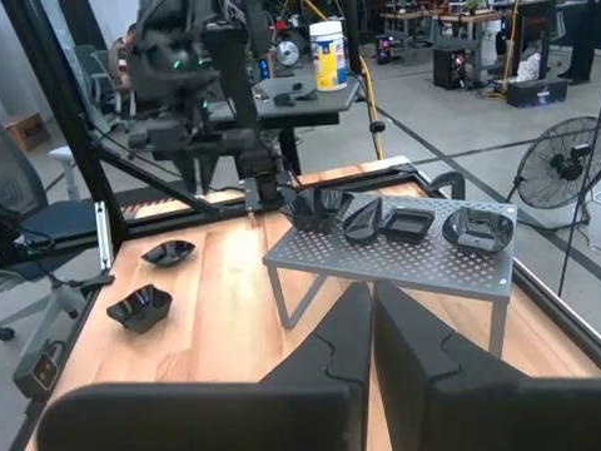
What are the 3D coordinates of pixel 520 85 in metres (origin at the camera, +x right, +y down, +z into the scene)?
(2.166, -1.375, 3.822)

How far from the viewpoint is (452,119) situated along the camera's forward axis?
385.0cm

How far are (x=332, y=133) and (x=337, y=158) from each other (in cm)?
67.6

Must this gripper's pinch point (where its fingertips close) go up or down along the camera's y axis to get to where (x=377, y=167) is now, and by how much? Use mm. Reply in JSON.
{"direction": "up", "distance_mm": 175}

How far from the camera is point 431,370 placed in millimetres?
60

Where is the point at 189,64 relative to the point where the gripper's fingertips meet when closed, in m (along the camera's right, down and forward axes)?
(-0.162, -0.228, 0.433)

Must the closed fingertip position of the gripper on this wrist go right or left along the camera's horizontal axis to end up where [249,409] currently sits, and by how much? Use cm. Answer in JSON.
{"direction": "left", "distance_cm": 2.4}

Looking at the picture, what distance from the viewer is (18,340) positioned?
6.835ft

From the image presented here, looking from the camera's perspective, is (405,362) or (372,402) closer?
(405,362)

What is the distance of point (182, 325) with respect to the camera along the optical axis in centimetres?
68.5

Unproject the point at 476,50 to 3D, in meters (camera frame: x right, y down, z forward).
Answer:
(2.055, -2.037, 4.572)

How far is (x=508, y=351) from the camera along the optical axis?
0.523 m

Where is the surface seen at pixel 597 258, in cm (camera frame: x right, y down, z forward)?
(145.4, 16.2, 185.7)

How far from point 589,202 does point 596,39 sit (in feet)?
9.232

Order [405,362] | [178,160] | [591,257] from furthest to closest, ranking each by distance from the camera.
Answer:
[591,257] > [178,160] > [405,362]

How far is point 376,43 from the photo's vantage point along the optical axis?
6.246 metres

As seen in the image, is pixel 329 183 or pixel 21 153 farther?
pixel 21 153

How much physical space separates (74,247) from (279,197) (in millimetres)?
485

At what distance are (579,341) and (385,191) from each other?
55.7 centimetres

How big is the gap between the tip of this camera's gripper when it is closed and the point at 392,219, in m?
0.468

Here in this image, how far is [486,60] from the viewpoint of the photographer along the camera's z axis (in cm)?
464.1

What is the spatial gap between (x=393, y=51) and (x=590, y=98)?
124.16 inches

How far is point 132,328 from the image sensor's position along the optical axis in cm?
67.1

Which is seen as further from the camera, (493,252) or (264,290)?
(264,290)

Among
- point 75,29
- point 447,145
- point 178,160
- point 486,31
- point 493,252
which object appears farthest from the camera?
point 75,29

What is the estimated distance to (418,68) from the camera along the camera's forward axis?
5.956 meters

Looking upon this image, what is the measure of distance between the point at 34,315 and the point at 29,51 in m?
1.878
